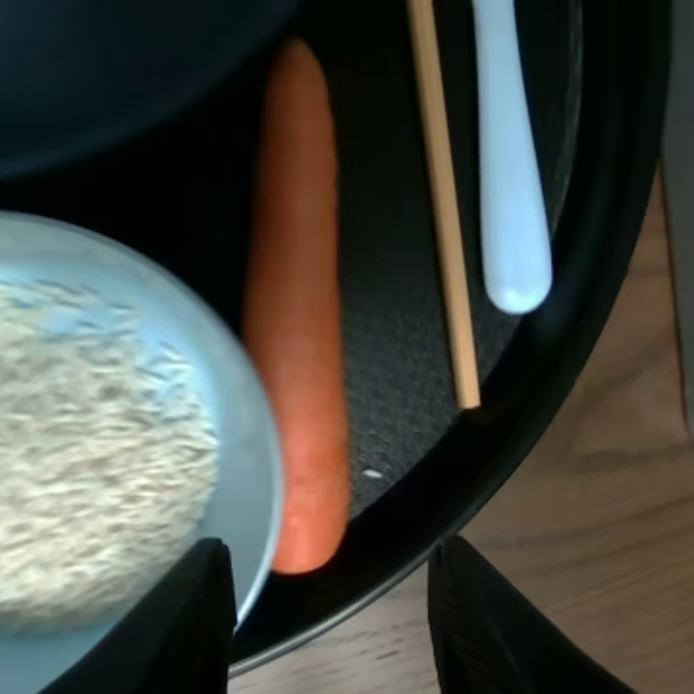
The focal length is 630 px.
Would the fingertips undershoot the round black tray at pixel (159,191) if the gripper advanced 4.5 centimetres? Return a boolean.
true

So in this frame, is the round black tray at pixel (159,191) off to the right or the left of the gripper?
left

Based on this camera view, which vertical direction (up or down) moves the gripper toward the round black tray at pixel (159,191)?
up

